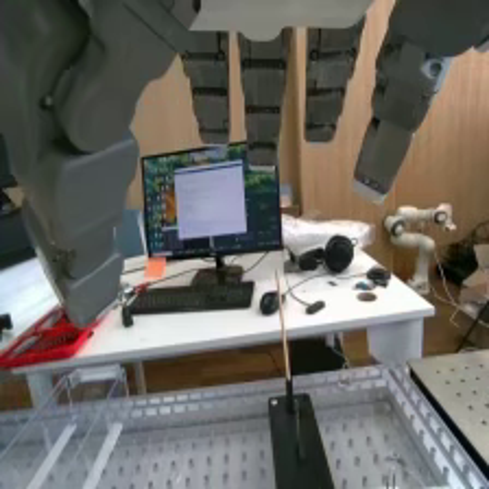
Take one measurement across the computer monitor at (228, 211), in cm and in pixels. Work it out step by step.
True size ~ 52.7 cm
Edge pixels: (144, 216), (277, 209)
Size in the image = sqrt((277 - 144)**2 + (216 - 209)**2) = 133 px
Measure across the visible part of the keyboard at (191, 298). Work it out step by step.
True size ~ 42.4 cm
Edge pixels: (133, 302), (251, 295)
Size in the image = sqrt((251 - 133)**2 + (302 - 295)**2) = 118 px
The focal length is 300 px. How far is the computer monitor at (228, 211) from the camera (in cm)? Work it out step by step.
Depth = focal length * true size / size in the image = 300 * 52.7 / 133 = 118.9 cm
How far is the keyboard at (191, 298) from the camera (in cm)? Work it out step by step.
Depth = focal length * true size / size in the image = 300 * 42.4 / 118 = 107.8 cm
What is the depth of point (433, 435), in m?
0.402
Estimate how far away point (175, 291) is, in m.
1.106
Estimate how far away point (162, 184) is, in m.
1.177
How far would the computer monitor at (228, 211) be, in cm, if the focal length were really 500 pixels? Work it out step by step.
Depth = focal length * true size / size in the image = 500 * 52.7 / 133 = 198.1 cm
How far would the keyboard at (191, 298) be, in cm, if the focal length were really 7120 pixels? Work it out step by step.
Depth = focal length * true size / size in the image = 7120 * 42.4 / 118 = 2558.4 cm
